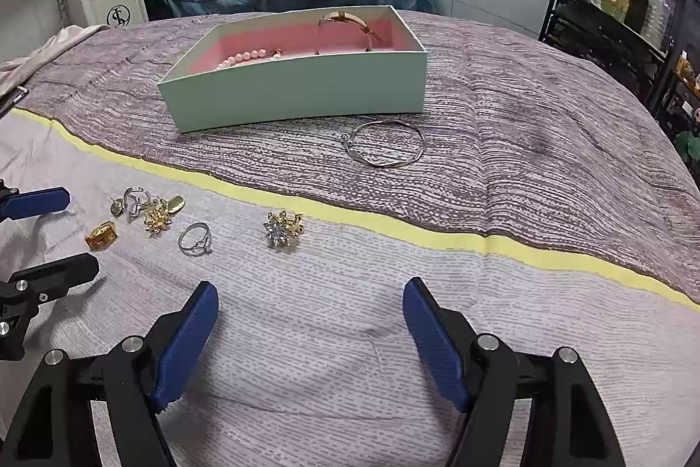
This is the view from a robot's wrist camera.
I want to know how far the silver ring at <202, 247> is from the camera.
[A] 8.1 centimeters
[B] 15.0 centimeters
B
